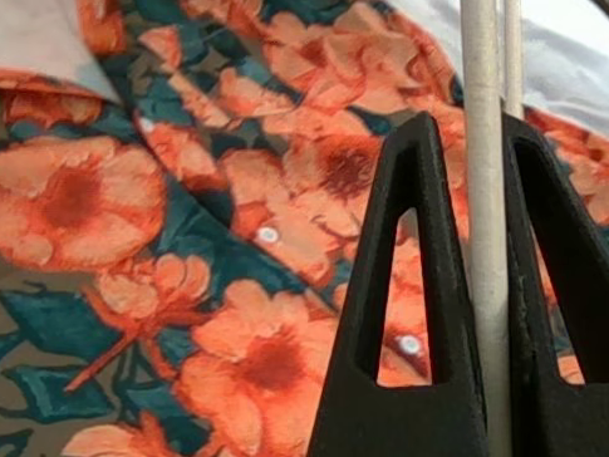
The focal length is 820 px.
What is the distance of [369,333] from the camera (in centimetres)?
9.8

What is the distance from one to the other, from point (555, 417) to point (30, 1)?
54.1 centimetres

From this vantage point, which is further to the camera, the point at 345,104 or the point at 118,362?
the point at 345,104

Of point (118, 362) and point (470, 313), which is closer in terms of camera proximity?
point (470, 313)

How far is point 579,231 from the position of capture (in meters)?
0.099

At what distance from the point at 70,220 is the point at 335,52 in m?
0.251

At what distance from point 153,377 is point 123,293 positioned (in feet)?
0.160

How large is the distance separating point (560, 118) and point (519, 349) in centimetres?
57.3

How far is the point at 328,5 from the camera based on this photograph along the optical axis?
633 mm

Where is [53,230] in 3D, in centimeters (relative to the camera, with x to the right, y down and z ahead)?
(-13.3, 0.0, 45.0)

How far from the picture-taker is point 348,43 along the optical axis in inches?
24.31

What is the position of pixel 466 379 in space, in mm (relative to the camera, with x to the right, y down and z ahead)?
(17, 15, 83)

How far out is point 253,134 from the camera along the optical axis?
1.701 ft

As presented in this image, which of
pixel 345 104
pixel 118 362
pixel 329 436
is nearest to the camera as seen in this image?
pixel 329 436

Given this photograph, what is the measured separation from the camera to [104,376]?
412 mm

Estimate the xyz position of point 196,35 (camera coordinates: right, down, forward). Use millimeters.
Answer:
(-76, -139, 580)

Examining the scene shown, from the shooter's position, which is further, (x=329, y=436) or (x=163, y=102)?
(x=163, y=102)

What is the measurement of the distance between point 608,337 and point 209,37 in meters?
0.525

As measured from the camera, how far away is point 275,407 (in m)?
0.427

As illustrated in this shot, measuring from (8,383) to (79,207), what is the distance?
10.9 cm

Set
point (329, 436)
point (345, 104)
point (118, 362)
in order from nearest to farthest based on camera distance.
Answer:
point (329, 436) < point (118, 362) < point (345, 104)

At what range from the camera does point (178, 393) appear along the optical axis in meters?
0.418

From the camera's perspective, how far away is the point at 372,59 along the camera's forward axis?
2.023 ft
